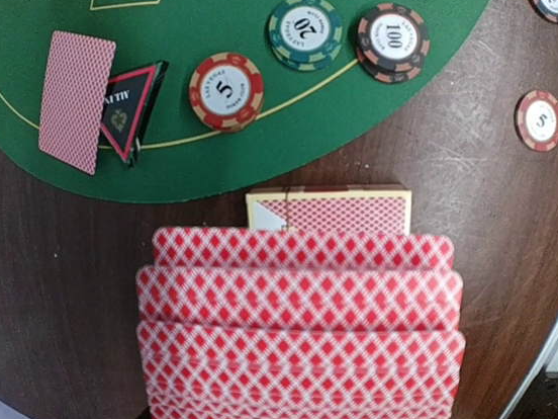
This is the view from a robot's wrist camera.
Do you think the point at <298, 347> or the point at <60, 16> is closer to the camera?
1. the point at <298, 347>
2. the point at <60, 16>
1
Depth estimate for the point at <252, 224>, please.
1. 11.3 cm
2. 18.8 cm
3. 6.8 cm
2
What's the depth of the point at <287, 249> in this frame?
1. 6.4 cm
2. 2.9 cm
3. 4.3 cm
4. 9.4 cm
1
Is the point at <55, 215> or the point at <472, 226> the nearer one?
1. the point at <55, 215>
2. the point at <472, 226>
2
